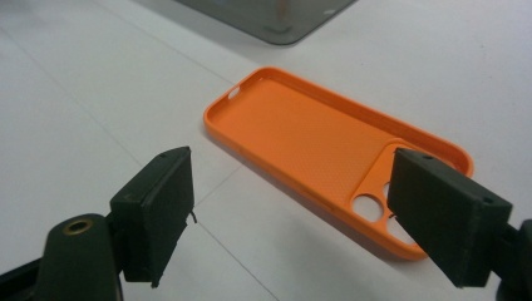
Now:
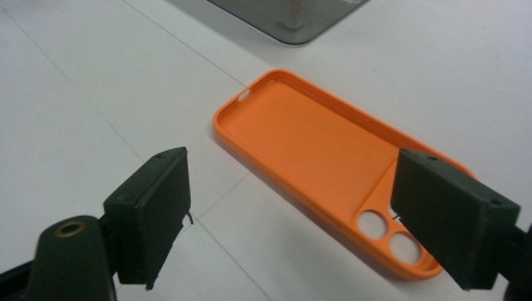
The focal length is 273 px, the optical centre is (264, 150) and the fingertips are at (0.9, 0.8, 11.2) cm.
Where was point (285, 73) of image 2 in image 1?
[274, 70]
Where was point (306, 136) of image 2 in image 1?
[297, 127]
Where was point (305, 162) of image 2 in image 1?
[297, 151]
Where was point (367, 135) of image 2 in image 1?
[357, 123]
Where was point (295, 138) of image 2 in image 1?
[286, 130]
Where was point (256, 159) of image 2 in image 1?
[248, 152]
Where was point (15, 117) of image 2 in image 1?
[13, 124]
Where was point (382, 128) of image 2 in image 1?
[372, 115]
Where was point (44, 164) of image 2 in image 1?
[40, 167]
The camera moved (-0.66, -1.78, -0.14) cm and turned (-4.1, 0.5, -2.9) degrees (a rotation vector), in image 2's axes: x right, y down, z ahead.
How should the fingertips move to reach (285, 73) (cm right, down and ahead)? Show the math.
In image 1: (274, 70)
Lens distortion: small
Corrected for the turn = (274, 70) rotated by (4.1, -0.5, 2.9) degrees = (276, 49)
Parallax in y = 49 − 73 = -24 px
Pixels from centre = 49 − 150 = -101 px
Depth = (focal length × move down − pixels from centre × move ahead) / parallax = (273 × (-1.78) − (-101) × (-0.14)) / (-24) = (-485.94 − 14.14) / (-24) = -500.08 / (-24) = 20.8 cm
Right of the camera = (x − centre x) × depth / focal length = (285 − 264) × 20.8 / 273 = 1.6 cm
Down from the camera = (y − centre y) × depth / focal length = (73 − 150) × 20.8 / 273 = -5.9 cm
Offset = (right, down, depth) − fingertips = (1.6, -5.9, 20.8) − (0.9, 0.8, 11.2) = (0.7, -6.7, 9.6) cm
Is that point where the fingertips would close? no
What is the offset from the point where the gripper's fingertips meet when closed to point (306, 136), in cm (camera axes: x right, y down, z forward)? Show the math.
In image 1: (297, 127)
Lens distortion: small
Corrected for the turn = (297, 127) rotated by (4.1, -0.5, 2.9) degrees = (296, 109)
Parallax in y = 109 − 136 = -27 px
Pixels from centre = 109 − 150 = -41 px
Depth = (focal length × move down − pixels from centre × move ahead) / parallax = (273 × (-1.78) − (-41) × (-0.14)) / (-27) = (-485.94 − 5.74) / (-27) = -491.68 / (-27) = 18.2 cm
Right of the camera = (x − centre x) × depth / focal length = (306 − 264) × 18.2 / 273 = 2.8 cm
Down from the camera = (y − centre y) × depth / focal length = (136 − 150) × 18.2 / 273 = -0.9 cm
Offset = (right, down, depth) − fingertips = (2.8, -0.9, 18.2) − (0.9, 0.8, 11.2) = (1.9, -1.7, 7.0) cm
Is that point where the fingertips would close? no
